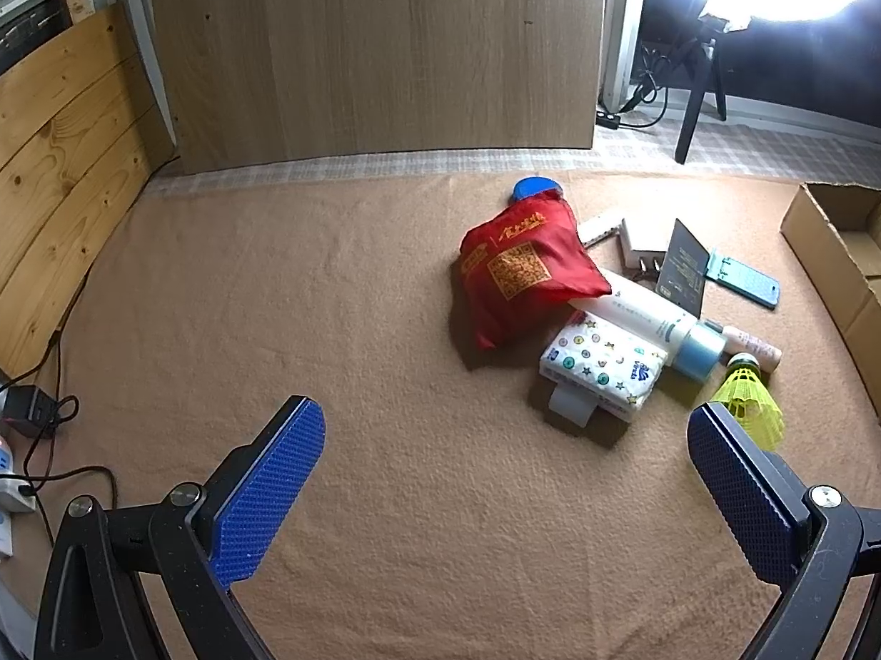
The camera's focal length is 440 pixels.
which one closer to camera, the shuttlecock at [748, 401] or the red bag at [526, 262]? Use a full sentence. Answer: The nearer to the camera, of the shuttlecock at [748, 401] and the red bag at [526, 262], is the shuttlecock.
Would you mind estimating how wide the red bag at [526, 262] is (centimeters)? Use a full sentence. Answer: The physical width of the red bag at [526, 262] comes out to 9.2cm.
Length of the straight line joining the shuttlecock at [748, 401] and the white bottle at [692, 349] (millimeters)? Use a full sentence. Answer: Going straight from the shuttlecock at [748, 401] to the white bottle at [692, 349] covers 62mm.
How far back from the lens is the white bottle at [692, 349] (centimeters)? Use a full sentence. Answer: Relative to the camera, the white bottle at [692, 349] sits at a depth of 28.8cm.
